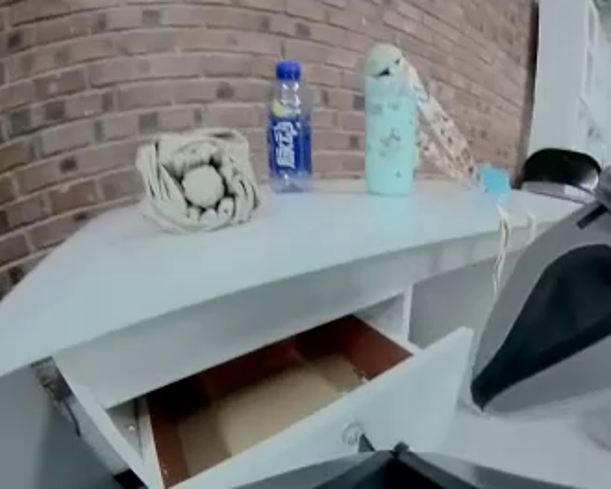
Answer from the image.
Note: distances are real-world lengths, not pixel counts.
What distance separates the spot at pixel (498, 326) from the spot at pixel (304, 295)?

About 14.6 cm, straight-line.

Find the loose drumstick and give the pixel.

I can't spot any loose drumstick.

